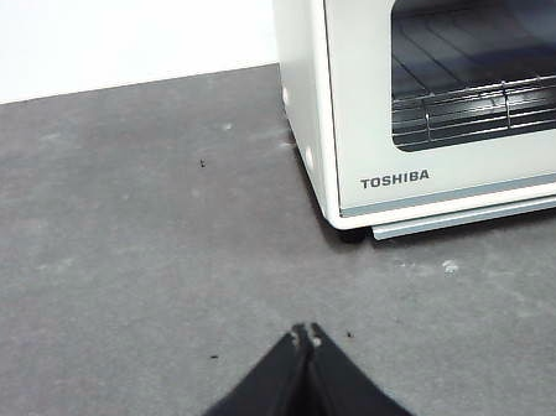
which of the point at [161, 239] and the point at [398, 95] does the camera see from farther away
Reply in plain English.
It's the point at [161, 239].
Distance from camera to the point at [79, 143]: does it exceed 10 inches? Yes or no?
Yes
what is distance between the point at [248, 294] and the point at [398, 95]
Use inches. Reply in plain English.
The distance is about 5.7 inches.
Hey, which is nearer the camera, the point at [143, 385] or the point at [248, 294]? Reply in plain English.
I'd say the point at [143, 385].
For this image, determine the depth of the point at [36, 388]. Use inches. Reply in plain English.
It's about 11.7 inches away.
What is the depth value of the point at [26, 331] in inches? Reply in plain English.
It's about 13.3 inches away.
